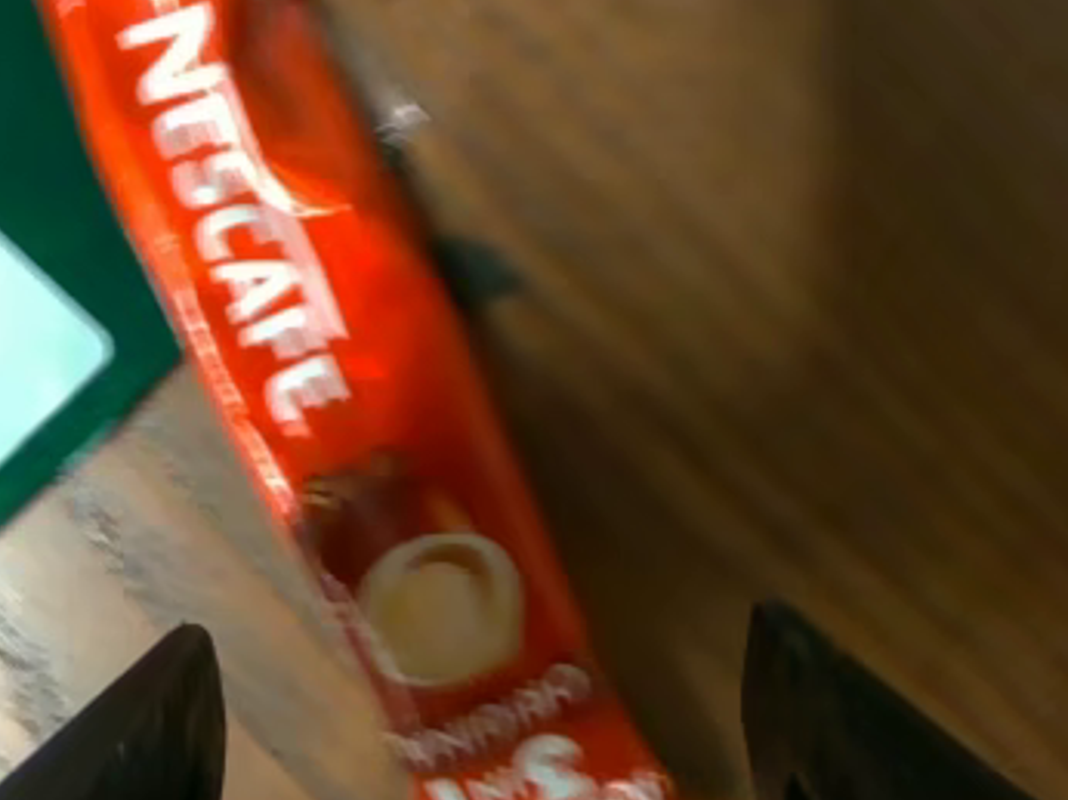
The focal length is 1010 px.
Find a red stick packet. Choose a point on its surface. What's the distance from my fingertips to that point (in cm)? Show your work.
Where the fingertips would meet: at (457, 703), depth ~ 9.5 cm
Red stick packet: at (260, 202), depth ~ 11.1 cm
Ahead = object depth - fingertip depth = 11.1 - 9.5 = 1.6 cm
Right of the fingertips ~ -2.2 cm
Down from the fingertips ~ -5.0 cm
Straight-line distance = sqrt(ahead**2 + right**2 + down**2) = sqrt(1.6**2 + (-2.2)**2 + (-5.0)**2) = 5.7 cm
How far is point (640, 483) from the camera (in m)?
0.130
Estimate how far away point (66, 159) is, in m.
0.114
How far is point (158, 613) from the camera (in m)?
0.123
